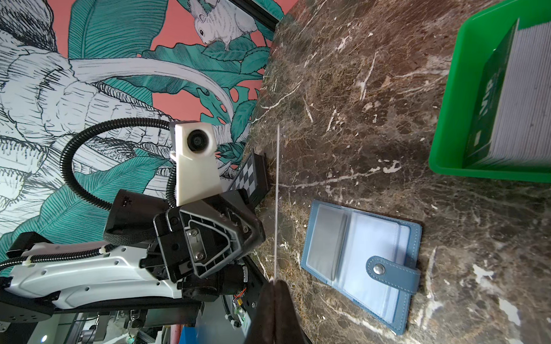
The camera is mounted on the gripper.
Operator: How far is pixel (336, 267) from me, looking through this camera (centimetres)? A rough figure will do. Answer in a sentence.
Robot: The camera's distance to pixel (336, 267) comes out to 26 centimeters.
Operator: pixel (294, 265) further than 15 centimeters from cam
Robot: Yes
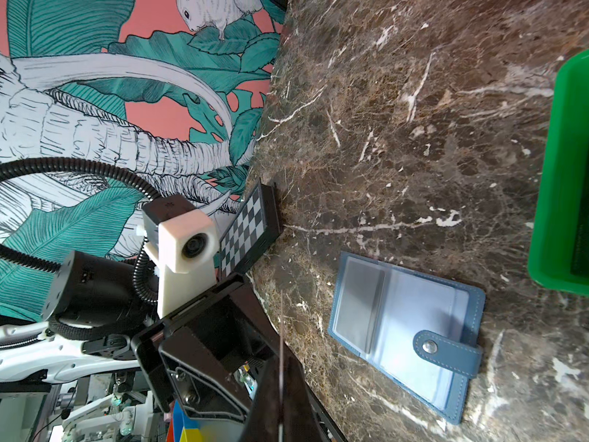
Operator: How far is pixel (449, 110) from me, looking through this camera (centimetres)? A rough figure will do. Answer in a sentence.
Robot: The camera's distance to pixel (449, 110) comes out to 26 centimeters.
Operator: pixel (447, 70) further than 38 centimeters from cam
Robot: No
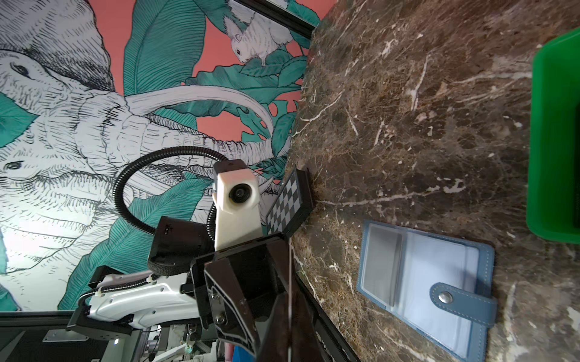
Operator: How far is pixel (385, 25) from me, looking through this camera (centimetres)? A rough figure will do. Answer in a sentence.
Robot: The camera's distance to pixel (385, 25) comes out to 37 centimeters.
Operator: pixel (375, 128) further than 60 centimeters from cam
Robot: No
